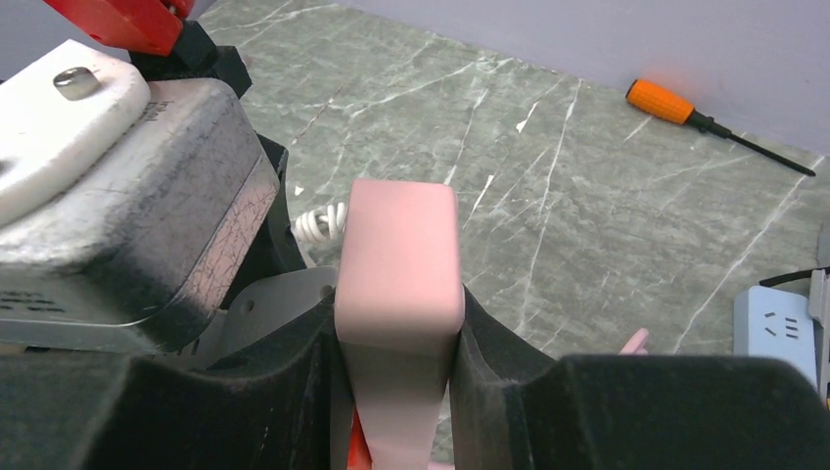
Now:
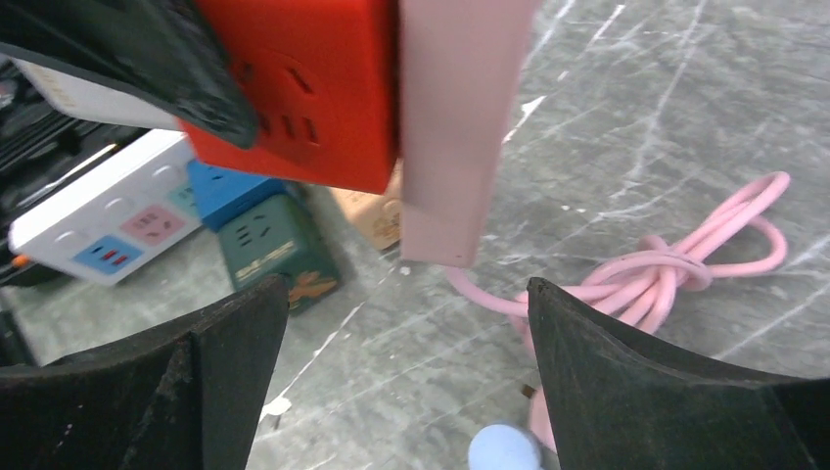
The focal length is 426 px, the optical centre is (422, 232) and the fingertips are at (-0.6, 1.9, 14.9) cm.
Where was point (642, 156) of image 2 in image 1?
[524, 313]
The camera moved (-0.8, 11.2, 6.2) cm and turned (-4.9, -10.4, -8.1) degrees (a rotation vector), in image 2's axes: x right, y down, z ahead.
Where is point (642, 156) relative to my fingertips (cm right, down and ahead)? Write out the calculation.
In image 1: (524, 313)
Lens distortion: small
Without the rotation = (524, 313) rotated by (4.9, 10.4, 8.1) degrees = (597, 299)
Shift in y = 299 - 156 = 143 px
Pixels from centre = 299 - 232 = 67 px
Depth = (focal length · move down - pixels from centre · move ahead) / shift = (426 · 11.2 - 67 · 6.2) / 143 = (4771.2 - 415.4) / 143 = 4355.8 / 143 = 30.5 cm
Right of the camera ≈ 15.9 cm
Down from the camera ≈ -5.5 cm
From the fingertips = (right, down, depth) - fingertips = (15.9, -5.5, 30.5) - (-0.6, 1.9, 14.9) = (16.5, -7.4, 15.6) cm
Between the fingers? no
